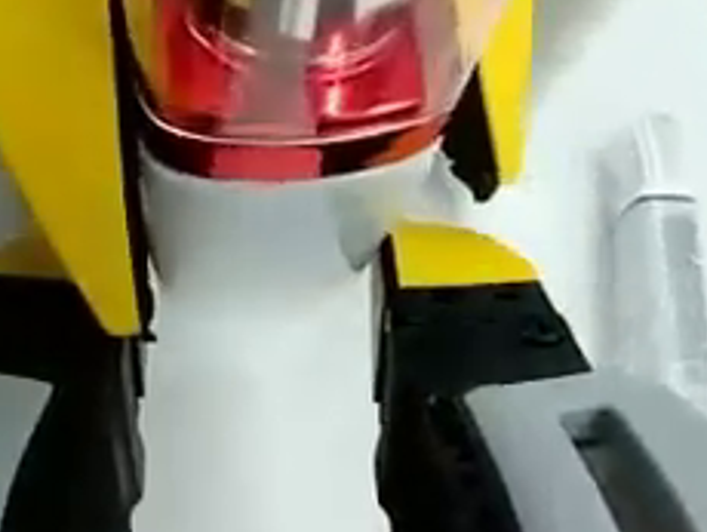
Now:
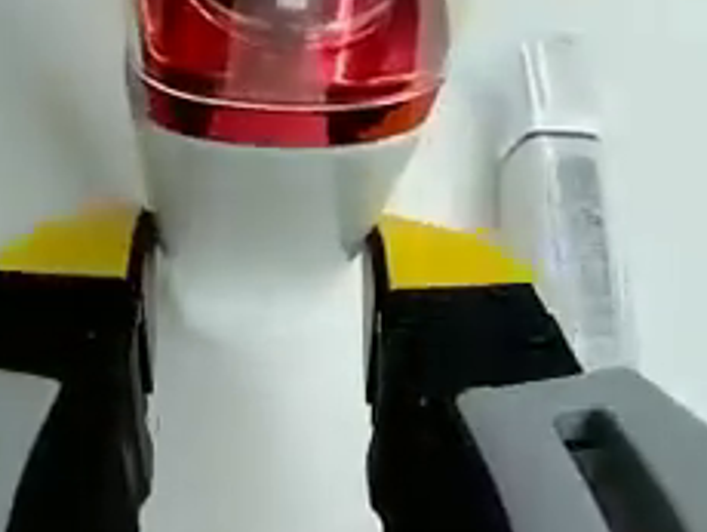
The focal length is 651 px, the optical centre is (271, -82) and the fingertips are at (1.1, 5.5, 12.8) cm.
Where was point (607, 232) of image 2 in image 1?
[701, 282]
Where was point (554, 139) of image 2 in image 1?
[662, 202]
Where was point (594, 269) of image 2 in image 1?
[692, 316]
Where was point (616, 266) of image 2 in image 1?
out of view
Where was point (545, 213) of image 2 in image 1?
[652, 267]
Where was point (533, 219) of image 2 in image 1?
[642, 272]
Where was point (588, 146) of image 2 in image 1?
[689, 207]
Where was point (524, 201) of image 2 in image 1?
[634, 256]
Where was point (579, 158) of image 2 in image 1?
[681, 218]
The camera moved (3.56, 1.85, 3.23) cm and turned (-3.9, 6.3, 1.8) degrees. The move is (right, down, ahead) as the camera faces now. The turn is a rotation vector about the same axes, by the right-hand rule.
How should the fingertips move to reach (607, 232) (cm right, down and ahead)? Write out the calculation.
Match in image 1: (701, 282)
Lens distortion: too large to triangulate
Estimated depth ≈ 14.9 cm
Right of the camera ≈ 9.4 cm
Down from the camera ≈ 8.8 cm
Offset = (right, down, depth) − fingertips = (9.4, 8.8, 14.9) − (1.1, 5.5, 12.8) = (8.3, 3.3, 2.1) cm
Between the fingers? no
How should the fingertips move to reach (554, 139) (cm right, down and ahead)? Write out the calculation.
Match in image 1: (662, 202)
Lens distortion: too large to triangulate
Estimated depth ≈ 17.2 cm
Right of the camera ≈ 8.4 cm
Down from the camera ≈ 6.6 cm
Offset = (right, down, depth) − fingertips = (8.4, 6.6, 17.2) − (1.1, 5.5, 12.8) = (7.3, 1.1, 4.4) cm
Between the fingers? no
